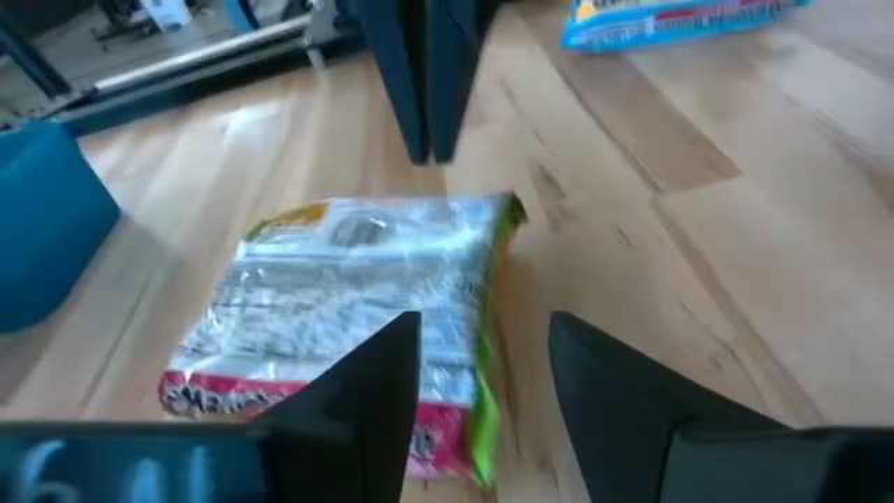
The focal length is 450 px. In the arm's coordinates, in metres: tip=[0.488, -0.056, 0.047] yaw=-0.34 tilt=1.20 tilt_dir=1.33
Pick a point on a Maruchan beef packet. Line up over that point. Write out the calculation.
Maruchan beef packet: pixel (352, 260)
Spot straight below the gripper: (524, 434)
Error right in the image: about -0.054 m
Error up in the image: about 0.060 m
Image right, in the arm's axes = (cos(yaw), sin(yaw)) = (cos(-0.34), sin(-0.34)) = (0.943, -0.333)
Image up, in the arm's axes = (-sin(yaw), cos(yaw)) = (0.333, 0.943)
Move = error right * image right + error up * image up = -0.054 * (0.943, -0.333) + 0.060 * (0.333, 0.943) = (-0.031, 0.075) m
Goal = tip + move = (0.488, -0.056) + (-0.031, 0.075) = (0.457, 0.019) m
Length of the move = sqrt((-0.031)^2 + 0.075^2) = 0.081 m
Lined up already (within 0.02 m)? 0.081 >= 0.02, so no
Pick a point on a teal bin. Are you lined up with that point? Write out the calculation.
Teal bin: pixel (60, 211)
Spot straight below the gripper: (524, 434)
Error right in the image: about -0.258 m
Error up in the image: about 0.150 m
Image right, in the arm's axes = (cos(yaw), sin(yaw)) = (cos(-0.34), sin(-0.34)) = (0.943, -0.333)
Image up, in the arm's axes = (-sin(yaw), cos(yaw)) = (0.333, 0.943)
Move = error right * image right + error up * image up = -0.258 * (0.943, -0.333) + 0.150 * (0.333, 0.943) = (-0.193, 0.227) m
Goal = tip + move = (0.488, -0.056) + (-0.193, 0.227) = (0.295, 0.171) m
Length of the move = sqrt((-0.193)^2 + 0.227^2) = 0.298 m
Lined up (within 0.02 m)? 0.298 >= 0.02, so no
